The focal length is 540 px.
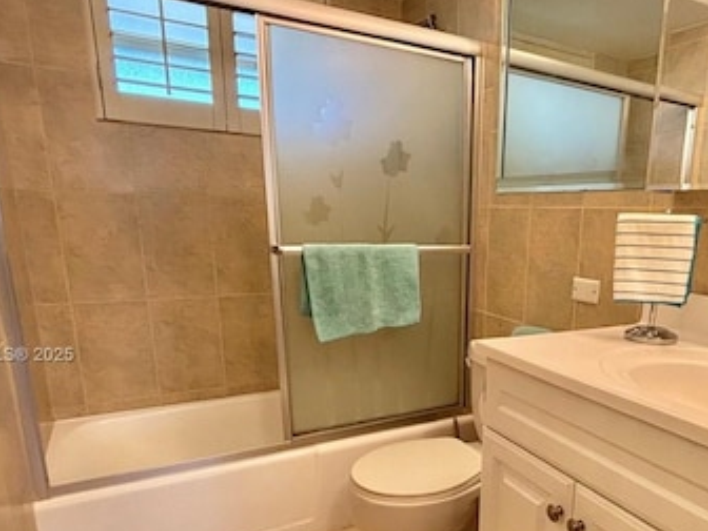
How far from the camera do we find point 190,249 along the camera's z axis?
260 centimetres

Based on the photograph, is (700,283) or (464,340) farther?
(464,340)

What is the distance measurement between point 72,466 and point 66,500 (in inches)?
13.1

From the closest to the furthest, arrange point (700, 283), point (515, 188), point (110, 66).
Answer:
point (700, 283) → point (515, 188) → point (110, 66)

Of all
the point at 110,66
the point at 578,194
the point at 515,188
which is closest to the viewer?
the point at 578,194

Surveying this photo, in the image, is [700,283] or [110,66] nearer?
[700,283]

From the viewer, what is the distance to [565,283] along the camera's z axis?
1675mm

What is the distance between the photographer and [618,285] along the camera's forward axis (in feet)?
3.98

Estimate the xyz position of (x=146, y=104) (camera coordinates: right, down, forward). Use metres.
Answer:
(-0.76, -0.59, 2.52)

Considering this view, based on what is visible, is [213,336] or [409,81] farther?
[213,336]

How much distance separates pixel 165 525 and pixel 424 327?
1135 mm

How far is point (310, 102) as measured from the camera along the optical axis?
6.49 ft

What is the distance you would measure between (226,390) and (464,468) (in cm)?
145

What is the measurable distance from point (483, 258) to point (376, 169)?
1.72 feet

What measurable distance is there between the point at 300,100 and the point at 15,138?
112 cm

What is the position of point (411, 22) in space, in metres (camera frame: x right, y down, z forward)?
(0.31, -1.08, 2.69)

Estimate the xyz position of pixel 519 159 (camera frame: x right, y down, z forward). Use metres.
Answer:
(0.62, -0.38, 1.99)

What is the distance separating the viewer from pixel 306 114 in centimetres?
197

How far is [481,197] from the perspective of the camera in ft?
7.05

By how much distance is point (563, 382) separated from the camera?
91cm

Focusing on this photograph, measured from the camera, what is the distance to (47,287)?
2.45 m

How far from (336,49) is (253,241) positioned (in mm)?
997

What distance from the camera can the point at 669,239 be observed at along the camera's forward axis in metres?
1.14
